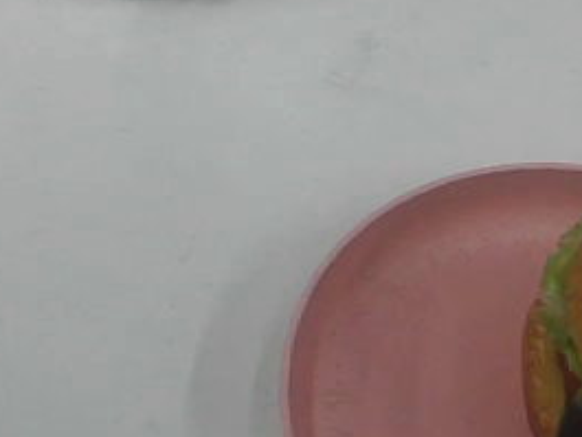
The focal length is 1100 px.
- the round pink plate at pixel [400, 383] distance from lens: 390 mm
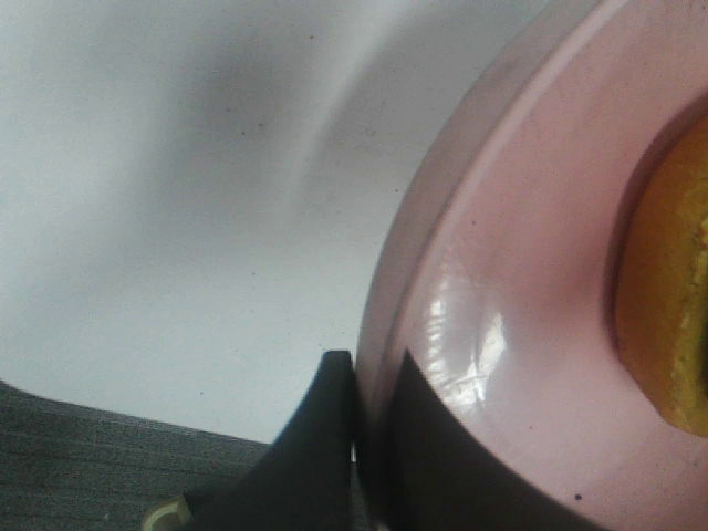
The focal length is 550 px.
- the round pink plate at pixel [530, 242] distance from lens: 119 mm
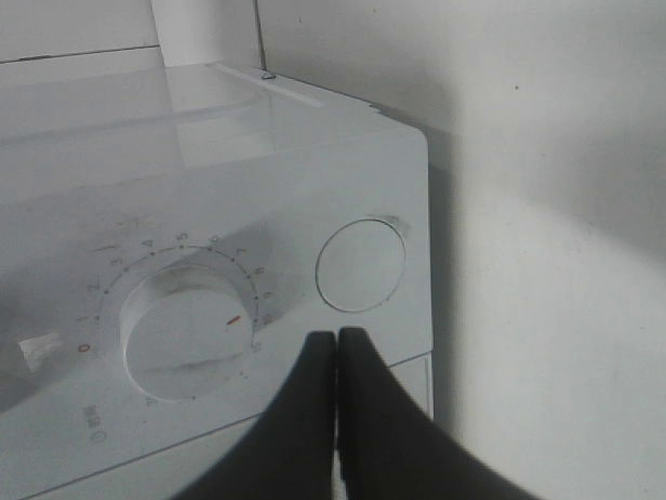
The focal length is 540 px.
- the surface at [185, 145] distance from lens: 178 mm
